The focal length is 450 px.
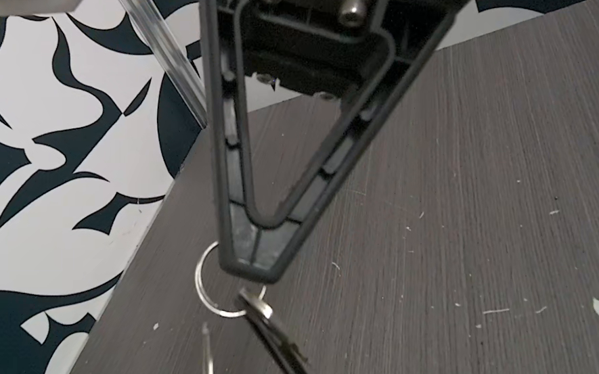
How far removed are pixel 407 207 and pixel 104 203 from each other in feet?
1.386

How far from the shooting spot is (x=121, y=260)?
64.3cm

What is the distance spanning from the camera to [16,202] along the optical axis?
1.683 ft

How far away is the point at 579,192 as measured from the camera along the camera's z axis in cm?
40.4

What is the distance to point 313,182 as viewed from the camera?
0.122 meters

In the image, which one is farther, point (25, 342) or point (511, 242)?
point (25, 342)

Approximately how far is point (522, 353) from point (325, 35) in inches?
11.28

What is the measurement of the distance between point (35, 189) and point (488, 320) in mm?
511

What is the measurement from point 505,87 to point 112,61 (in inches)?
21.61

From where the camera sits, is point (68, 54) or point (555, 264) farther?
point (68, 54)

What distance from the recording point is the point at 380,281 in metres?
0.418

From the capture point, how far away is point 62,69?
1.980 feet

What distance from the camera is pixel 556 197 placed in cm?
41.0

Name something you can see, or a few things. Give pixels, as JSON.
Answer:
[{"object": "key", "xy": [281, 349]}]

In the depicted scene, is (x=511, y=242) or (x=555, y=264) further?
(x=511, y=242)

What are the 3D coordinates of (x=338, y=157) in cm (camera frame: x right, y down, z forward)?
(0.9, -0.7, 12.2)

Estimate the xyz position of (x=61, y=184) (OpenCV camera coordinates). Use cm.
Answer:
(-32.6, -0.3, 57.4)

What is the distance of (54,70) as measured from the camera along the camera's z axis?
1.940ft
